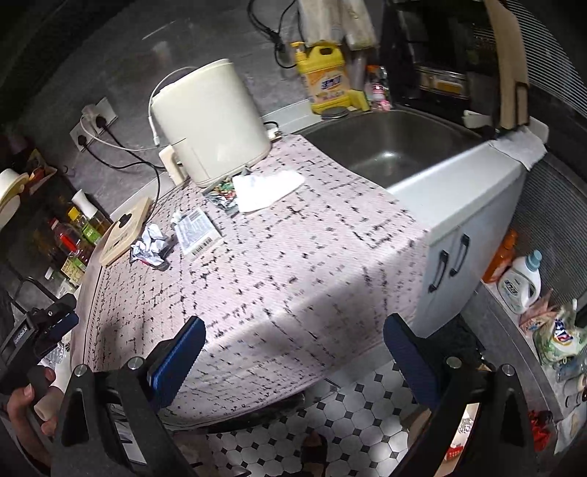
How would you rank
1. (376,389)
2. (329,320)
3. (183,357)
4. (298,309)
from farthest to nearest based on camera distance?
(376,389) → (329,320) → (298,309) → (183,357)

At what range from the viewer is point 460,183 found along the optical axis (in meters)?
0.253

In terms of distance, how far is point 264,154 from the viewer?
46.2 centimetres

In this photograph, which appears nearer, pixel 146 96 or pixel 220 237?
pixel 220 237

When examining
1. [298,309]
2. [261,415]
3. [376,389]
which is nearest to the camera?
[298,309]

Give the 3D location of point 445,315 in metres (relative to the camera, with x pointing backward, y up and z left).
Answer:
(-0.680, -0.237, -0.566)

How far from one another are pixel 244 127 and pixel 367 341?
1.565ft

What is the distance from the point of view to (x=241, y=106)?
377 mm

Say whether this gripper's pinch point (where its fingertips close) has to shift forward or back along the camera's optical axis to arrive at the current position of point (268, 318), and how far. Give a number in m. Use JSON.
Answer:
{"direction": "forward", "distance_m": 0.098}

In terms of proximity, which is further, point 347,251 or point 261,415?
point 261,415

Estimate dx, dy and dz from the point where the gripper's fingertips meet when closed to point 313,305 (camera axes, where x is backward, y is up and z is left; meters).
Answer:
(-0.101, -0.019, -0.020)

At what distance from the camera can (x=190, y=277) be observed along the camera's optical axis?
12.18 inches

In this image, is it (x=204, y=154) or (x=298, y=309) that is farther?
(x=204, y=154)

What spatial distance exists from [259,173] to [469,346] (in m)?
1.114

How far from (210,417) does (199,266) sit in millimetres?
327

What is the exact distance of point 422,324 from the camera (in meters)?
0.582

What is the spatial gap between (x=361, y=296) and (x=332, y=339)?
9.0cm

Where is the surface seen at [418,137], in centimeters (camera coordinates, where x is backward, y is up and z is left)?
(-46.9, 30.0, -32.8)

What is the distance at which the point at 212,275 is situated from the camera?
296 mm

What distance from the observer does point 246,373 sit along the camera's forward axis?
0.955ft

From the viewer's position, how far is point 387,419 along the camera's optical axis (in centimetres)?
73.5

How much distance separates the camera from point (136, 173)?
0.560 metres

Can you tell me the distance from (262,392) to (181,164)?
0.570 m

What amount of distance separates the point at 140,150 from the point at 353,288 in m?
0.696

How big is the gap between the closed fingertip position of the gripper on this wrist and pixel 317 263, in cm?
12.6

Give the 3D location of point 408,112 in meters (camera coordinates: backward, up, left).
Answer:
(-0.461, 0.371, -0.307)

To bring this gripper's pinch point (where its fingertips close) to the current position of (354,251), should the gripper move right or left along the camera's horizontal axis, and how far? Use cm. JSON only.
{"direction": "right", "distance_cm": 6.6}
